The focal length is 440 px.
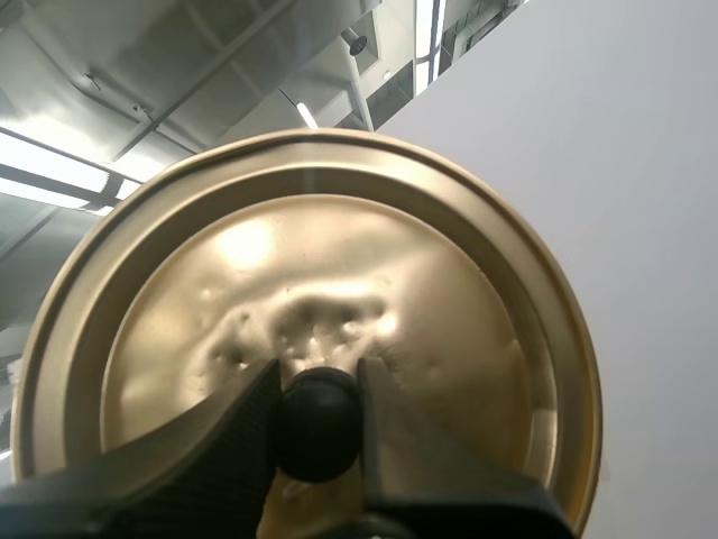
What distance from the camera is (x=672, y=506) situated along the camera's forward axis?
0.285 m

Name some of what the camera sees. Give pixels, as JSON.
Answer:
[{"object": "gold lid", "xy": [460, 302]}]

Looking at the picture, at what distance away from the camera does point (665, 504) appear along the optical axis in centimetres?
28.7

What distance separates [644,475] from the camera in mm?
294

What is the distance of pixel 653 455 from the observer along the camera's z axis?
0.963 feet
